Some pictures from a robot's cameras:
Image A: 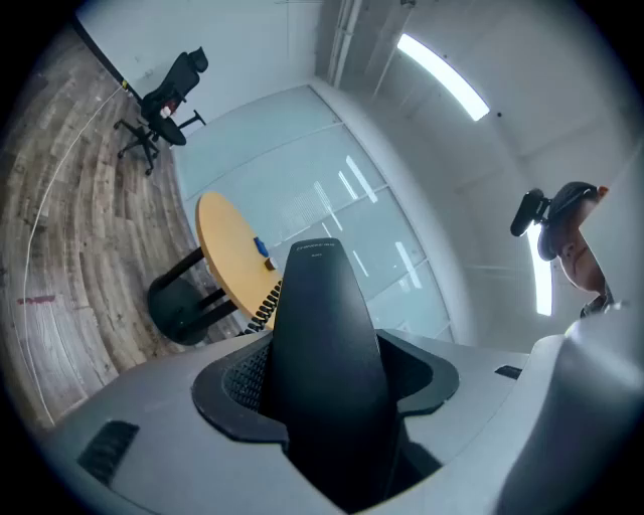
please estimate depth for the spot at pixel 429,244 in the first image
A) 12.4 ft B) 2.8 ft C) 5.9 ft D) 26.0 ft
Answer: C
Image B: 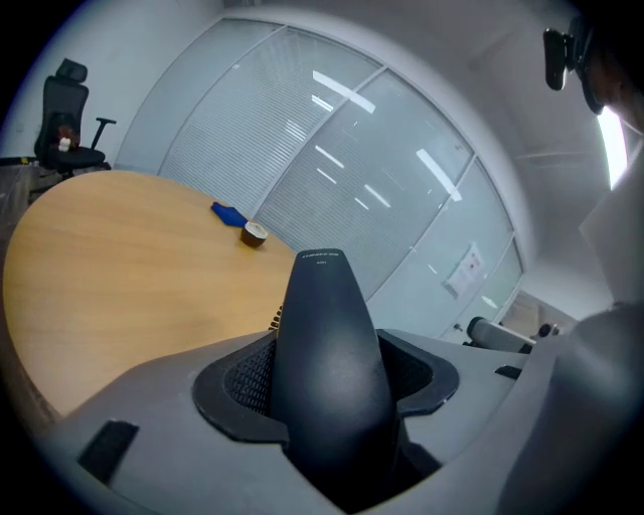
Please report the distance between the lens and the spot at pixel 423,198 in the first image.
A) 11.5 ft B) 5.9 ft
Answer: B
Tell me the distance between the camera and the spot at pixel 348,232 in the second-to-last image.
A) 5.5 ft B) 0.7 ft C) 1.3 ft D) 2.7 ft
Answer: A
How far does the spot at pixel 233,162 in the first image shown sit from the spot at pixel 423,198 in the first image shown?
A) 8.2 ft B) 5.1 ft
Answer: A
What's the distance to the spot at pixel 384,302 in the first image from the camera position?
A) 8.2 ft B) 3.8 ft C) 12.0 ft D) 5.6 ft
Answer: D
